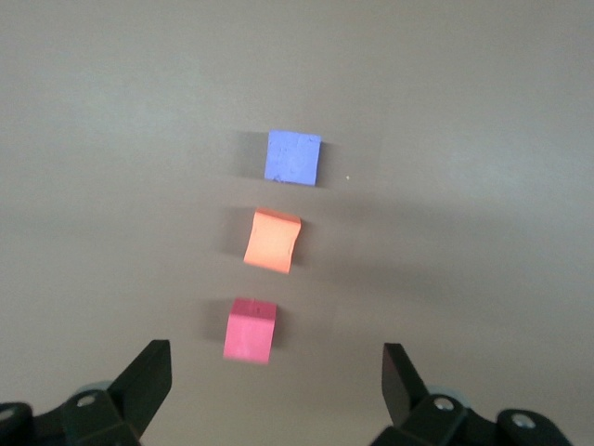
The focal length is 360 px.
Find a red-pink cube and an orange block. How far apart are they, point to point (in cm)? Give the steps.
Red-pink cube: at (251, 325), depth: about 46.6 cm
Orange block: at (275, 229), depth: about 45.4 cm
Difference in the image plane: about 12.8 cm
Depth difference = 46.6 - 45.4 = 1.2 cm
Distance = sqrt(difference in the image plane^2 + depth difference^2) = sqrt(12.8^2 + 1.2^2) = 12.9 cm
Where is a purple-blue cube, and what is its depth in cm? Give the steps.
Position in the image: (293, 152)
Edges: (267, 154), (318, 160)
Size in the image = sqrt((318 - 267)^2 + (160 - 154)^2) = 51 px
True size: about 6.1 cm
Depth = focal length * true size / size in the image = 360 * 6.1 / 51 = 43.1 cm
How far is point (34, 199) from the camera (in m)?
0.48
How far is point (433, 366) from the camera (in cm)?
54.8
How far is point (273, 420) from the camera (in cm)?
55.3
